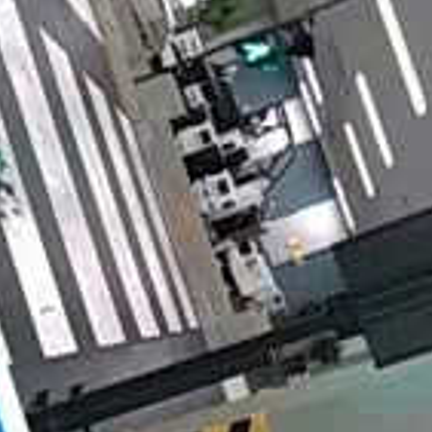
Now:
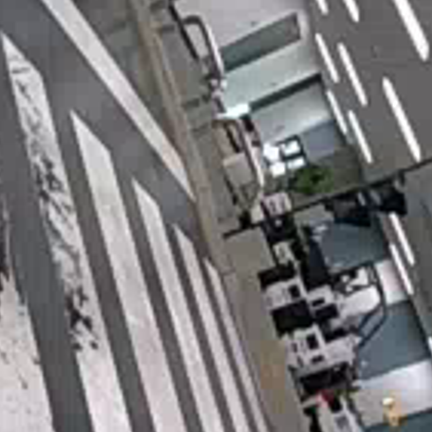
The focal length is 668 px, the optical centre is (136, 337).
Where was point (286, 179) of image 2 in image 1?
[196, 11]
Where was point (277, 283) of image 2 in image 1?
[188, 128]
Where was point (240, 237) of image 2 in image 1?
[151, 83]
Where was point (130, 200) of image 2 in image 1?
[39, 53]
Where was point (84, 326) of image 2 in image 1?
[6, 193]
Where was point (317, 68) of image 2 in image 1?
out of view
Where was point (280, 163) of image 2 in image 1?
out of view
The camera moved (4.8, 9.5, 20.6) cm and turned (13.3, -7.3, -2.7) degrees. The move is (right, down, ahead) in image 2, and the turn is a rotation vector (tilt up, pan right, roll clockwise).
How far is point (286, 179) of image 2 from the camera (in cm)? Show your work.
Same point in image 1: (196, 11)
Lens distortion: small
Corrected for the turn = (196, 11) rotated by (-13.3, 7.3, 2.7) degrees = (286, 187)
Disparity in y = 187 - 179 = 8 px, too small to triangulate
Depth ≈ 938.2 cm
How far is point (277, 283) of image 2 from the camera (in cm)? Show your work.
Same point in image 1: (188, 128)
Lens distortion: small
Corrected for the turn = (188, 128) rotated by (-13.3, 7.3, 2.7) degrees = (277, 292)
Disparity in y = 292 - 283 = 9 px, too small to triangulate
Depth ≈ 940.1 cm
